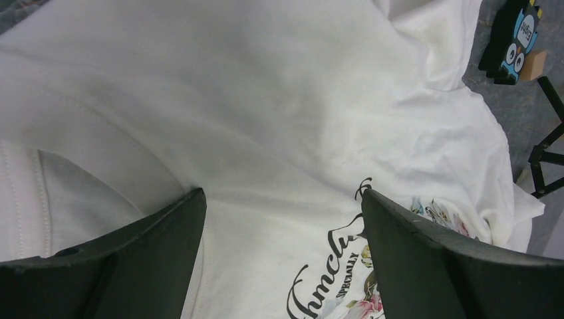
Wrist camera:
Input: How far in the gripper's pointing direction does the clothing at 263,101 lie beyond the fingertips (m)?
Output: Around 0.04 metres.
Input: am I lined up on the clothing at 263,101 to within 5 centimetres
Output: Yes.
